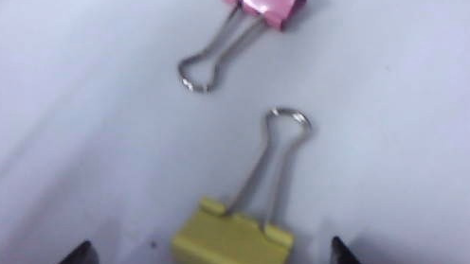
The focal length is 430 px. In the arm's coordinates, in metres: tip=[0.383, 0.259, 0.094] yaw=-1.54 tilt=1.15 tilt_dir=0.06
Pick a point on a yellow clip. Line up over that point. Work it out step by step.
Yellow clip: pixel (221, 244)
Where the gripper would land: (220, 250)
Error right in the image ≈ -0.001 m
Error up in the image ≈ 0.002 m
Image right, in the arm's axes = (cos(yaw), sin(yaw)) = (cos(-1.54), sin(-1.54)) = (0.031, -1.000)
Image up, in the arm's axes = (-sin(yaw), cos(yaw)) = (1.000, 0.031)
Move = error right · image right + error up · image up = -0.001 · (0.031, -1.000) + 0.002 · (1.000, 0.031) = (0.002, 0.001) m
New position = tip + move = (0.383, 0.259) + (0.002, 0.001) = (0.385, 0.260) m
Length of the move = √(0.002² + 0.001²) = 0.002 m
Lined up to begin with (within 0.02 m)? 0.002 < 0.02, so yes
